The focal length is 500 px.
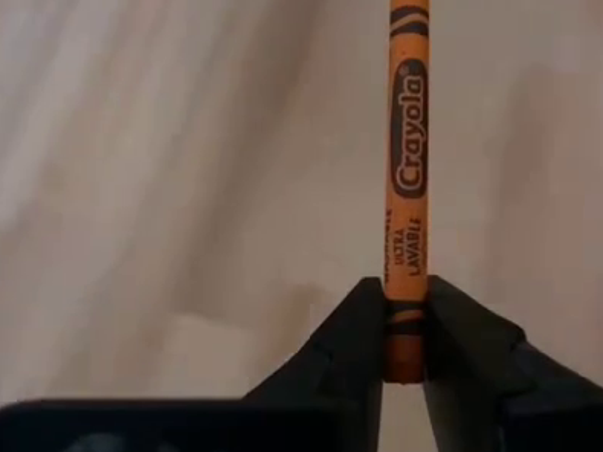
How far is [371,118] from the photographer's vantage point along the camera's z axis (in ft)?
0.794

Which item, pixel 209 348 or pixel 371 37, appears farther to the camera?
pixel 371 37

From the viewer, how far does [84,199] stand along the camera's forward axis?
10.27 inches

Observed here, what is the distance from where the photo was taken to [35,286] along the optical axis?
254mm

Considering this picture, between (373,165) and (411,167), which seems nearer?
(411,167)

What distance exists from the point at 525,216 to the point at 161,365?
0.179 m

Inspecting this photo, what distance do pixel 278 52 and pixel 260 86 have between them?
0.070 ft

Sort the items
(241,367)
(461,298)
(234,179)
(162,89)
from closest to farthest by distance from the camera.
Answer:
1. (461,298)
2. (241,367)
3. (234,179)
4. (162,89)

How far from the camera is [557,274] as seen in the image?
20.7 cm

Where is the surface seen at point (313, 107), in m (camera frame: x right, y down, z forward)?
(0.007, -0.060, 0.249)

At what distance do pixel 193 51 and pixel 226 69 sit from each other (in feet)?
0.075

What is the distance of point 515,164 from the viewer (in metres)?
0.222

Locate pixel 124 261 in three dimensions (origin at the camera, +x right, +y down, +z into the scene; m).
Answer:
(-0.084, 0.017, 0.248)

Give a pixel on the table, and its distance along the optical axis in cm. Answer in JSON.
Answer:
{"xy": [101, 167], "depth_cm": 26.4}

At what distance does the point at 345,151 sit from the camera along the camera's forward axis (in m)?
0.240

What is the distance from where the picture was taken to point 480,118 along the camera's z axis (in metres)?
0.231

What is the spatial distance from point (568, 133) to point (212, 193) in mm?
174

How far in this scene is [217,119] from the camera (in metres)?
0.258
